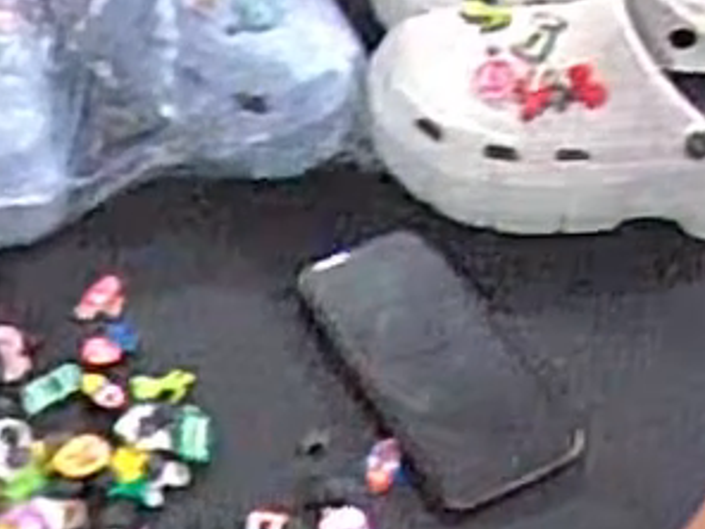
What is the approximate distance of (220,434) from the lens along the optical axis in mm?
740

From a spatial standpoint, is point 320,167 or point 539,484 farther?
point 320,167

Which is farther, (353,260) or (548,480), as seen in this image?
(353,260)

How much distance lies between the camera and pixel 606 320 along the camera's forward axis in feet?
2.604

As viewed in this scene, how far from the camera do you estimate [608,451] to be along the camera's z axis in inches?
28.92

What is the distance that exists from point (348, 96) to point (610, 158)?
14.3 cm

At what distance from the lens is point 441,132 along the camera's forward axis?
80.7 centimetres

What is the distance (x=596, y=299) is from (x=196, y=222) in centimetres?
21.5

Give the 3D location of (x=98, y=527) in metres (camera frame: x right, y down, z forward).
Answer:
(-0.118, 0.122, 0.706)

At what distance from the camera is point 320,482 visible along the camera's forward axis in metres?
0.730

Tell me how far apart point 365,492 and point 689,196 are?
9.38 inches

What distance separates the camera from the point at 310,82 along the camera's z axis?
0.816m

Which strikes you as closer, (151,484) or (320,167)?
(151,484)

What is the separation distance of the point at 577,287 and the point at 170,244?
0.216m

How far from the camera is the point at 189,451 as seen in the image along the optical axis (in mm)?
733

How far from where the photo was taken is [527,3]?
837 millimetres

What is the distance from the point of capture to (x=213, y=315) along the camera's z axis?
785 mm

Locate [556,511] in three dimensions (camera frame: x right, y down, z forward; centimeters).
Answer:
(9.6, 11.6, 72.5)

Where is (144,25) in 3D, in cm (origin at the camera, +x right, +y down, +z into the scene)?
(-10.9, -12.5, 79.1)

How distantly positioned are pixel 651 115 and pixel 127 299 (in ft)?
0.938

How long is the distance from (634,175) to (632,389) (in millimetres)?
118
